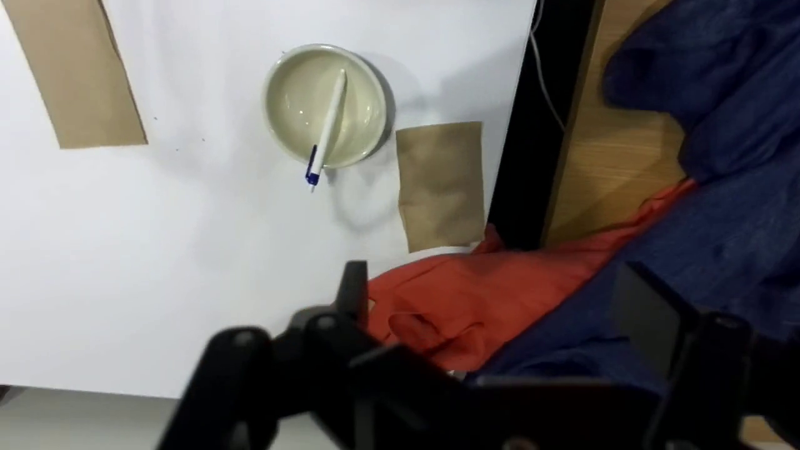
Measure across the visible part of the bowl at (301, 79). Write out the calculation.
True span ≈ 13.4 cm
Edges: (264, 106), (385, 106)
Span in pixels = 385 − 264 = 121 px
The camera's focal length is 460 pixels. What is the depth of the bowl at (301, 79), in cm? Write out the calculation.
Distance = focal length × true span / span in pixels = 460 × 13.4 / 121 = 50.9 cm
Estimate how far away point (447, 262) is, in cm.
62.7
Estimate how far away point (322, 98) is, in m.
0.539
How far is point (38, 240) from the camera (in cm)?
61.6
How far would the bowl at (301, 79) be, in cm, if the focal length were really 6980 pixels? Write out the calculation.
Distance = focal length × true span / span in pixels = 6980 × 13.4 / 121 = 773.0 cm
